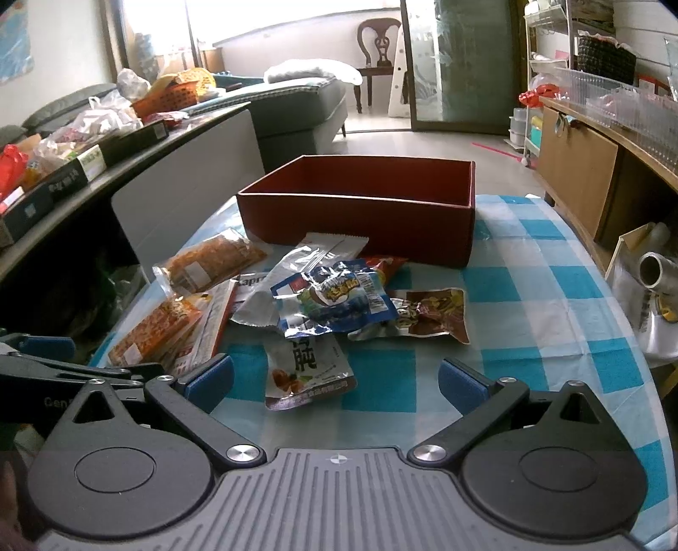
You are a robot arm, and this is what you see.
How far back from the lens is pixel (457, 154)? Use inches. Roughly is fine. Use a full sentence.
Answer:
Along the camera's viewing axis, pixel (457, 154) is 54 in out.
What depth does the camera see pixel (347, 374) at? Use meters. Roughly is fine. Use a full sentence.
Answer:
The distance between the lens and pixel (347, 374) is 0.23 m.
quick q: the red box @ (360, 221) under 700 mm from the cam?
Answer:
Yes
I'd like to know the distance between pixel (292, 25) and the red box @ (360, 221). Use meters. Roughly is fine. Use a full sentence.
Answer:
The Euclidean distance from pixel (292, 25) to the red box @ (360, 221) measures 3.20 m.
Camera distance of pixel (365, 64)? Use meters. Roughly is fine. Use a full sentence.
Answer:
In camera coordinates, pixel (365, 64) has a depth of 2.44 m.
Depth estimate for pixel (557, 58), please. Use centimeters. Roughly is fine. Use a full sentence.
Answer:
From the lens, pixel (557, 58) is about 68 cm away.
